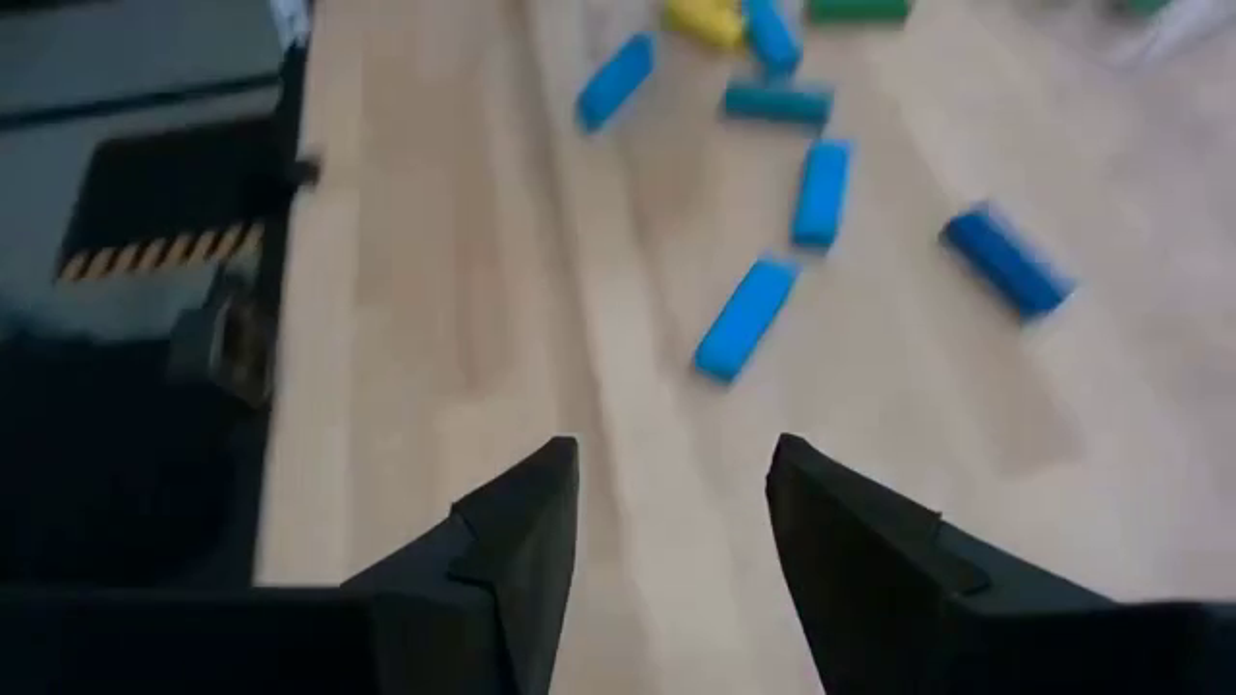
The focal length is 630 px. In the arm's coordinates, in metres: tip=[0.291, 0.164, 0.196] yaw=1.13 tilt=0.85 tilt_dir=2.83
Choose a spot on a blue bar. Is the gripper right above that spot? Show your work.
Blue bar: pixel (727, 346)
Going straight down, the gripper lands at: (706, 595)
Gap right in the picture ≈ 0.018 m
Gap up in the picture ≈ 0.124 m
Picture right, in the arm's axes = (cos(yaw), sin(yaw)) = (cos(1.13), sin(1.13)) = (0.427, 0.904)
Picture up, in the arm's axes = (-sin(yaw), cos(yaw)) = (-0.904, 0.427)
Move = gap right × picture right + gap up × picture up = 0.018 × (0.427, 0.904) + 0.124 × (-0.904, 0.427) = (-0.104, 0.069) m
Goal = tip + move = (0.291, 0.164) + (-0.104, 0.069) = (0.187, 0.233) m
Distance to move = √((-0.104)² + 0.069²) = 0.125 m
Lined up (within 0.02 m)? 0.125 ≥ 0.02, so no
